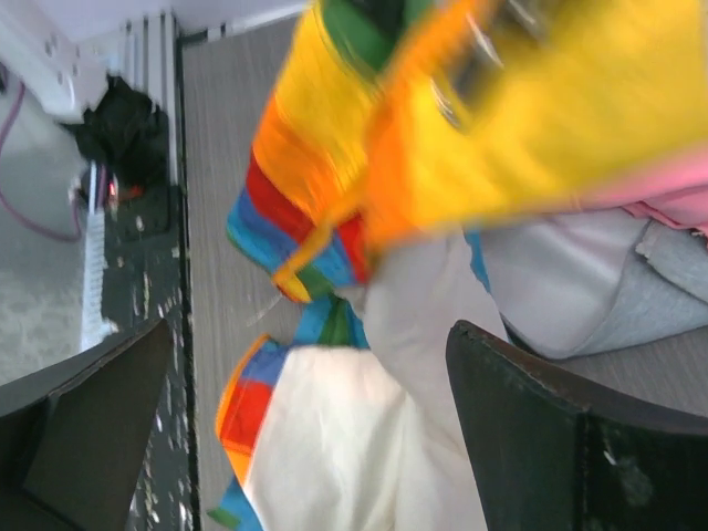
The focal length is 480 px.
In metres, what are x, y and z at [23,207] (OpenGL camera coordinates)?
(-0.461, 0.082, -0.628)

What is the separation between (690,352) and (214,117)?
600 millimetres

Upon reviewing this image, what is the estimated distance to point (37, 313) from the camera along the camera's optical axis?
21.83 inches

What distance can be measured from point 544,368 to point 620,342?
1.277ft

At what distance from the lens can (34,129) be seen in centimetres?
68.9

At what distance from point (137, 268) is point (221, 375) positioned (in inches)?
7.07

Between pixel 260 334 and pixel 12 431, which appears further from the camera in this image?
pixel 260 334

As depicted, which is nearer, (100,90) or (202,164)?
(100,90)

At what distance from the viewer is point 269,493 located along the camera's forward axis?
0.372m

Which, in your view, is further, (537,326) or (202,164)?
(202,164)

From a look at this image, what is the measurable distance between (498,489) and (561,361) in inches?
15.02

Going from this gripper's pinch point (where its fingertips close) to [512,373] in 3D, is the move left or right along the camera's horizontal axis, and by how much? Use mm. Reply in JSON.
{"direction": "right", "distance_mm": 49}

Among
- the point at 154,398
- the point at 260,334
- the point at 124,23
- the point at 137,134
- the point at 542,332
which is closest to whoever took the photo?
the point at 154,398

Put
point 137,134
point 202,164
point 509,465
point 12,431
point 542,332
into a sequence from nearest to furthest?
point 12,431 → point 509,465 → point 542,332 → point 137,134 → point 202,164

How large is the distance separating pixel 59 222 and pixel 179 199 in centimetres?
17.3

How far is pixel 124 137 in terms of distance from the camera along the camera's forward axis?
1.678 feet

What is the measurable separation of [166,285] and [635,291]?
482mm

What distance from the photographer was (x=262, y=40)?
0.697m

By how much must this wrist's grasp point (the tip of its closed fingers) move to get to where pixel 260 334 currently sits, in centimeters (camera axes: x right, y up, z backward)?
(-8.5, -5.4, -36.0)

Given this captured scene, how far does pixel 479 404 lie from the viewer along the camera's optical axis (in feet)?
0.403

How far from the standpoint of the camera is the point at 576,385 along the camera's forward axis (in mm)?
94

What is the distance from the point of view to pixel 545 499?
9.0cm

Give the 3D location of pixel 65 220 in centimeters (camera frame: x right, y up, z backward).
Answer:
(-38.5, 6.0, -60.7)

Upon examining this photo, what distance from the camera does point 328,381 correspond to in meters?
0.404

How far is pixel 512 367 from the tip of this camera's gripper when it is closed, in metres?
0.066

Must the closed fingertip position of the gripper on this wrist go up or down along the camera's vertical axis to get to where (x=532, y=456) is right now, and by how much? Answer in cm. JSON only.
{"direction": "down", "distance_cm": 1.7}

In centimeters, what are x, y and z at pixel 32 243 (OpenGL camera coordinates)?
(-42.8, 2.9, -60.0)
